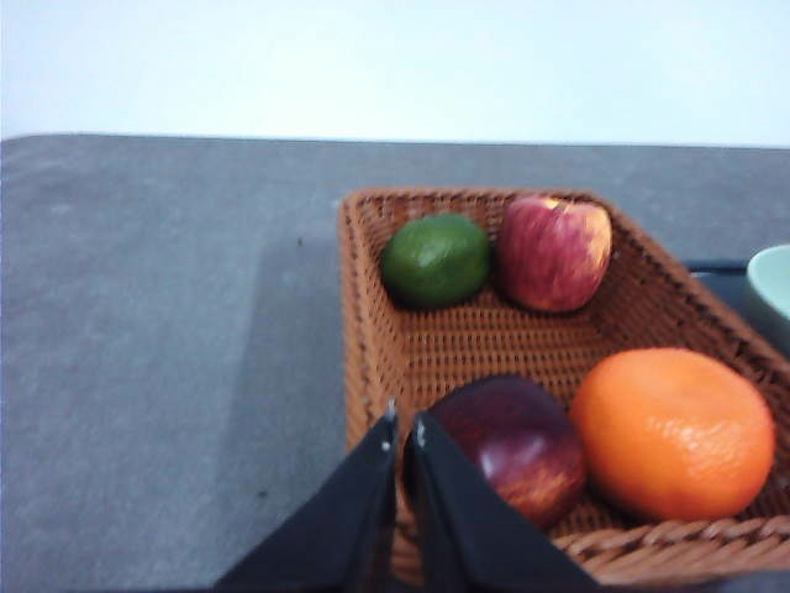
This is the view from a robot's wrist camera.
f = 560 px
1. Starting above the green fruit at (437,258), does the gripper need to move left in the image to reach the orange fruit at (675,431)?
no
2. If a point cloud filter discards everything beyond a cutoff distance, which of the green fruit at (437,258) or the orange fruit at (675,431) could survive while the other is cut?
the orange fruit
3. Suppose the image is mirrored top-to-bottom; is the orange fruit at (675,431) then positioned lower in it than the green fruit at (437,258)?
no
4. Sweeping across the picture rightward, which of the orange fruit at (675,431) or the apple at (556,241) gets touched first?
the apple
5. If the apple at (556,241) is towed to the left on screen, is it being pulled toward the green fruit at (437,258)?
yes
